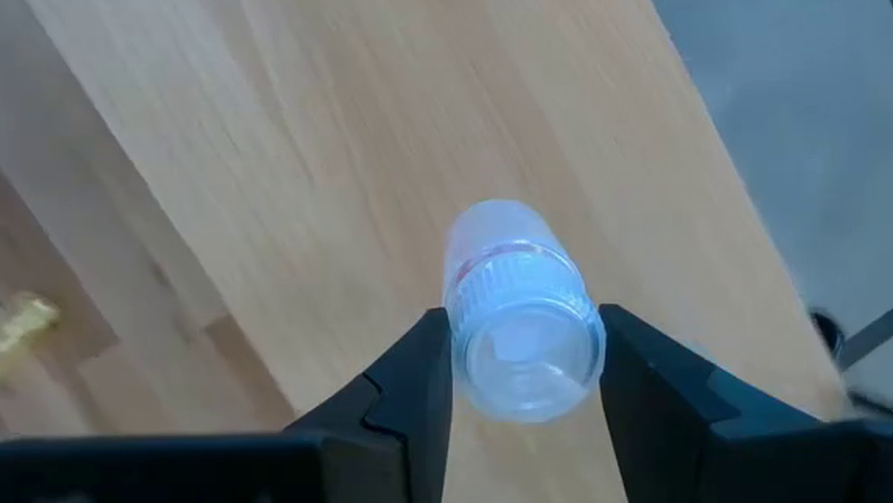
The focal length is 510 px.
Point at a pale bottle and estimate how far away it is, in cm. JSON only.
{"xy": [506, 312], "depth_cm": 9.3}
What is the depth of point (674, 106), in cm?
19.6
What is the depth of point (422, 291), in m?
0.184
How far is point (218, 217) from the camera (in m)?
0.172
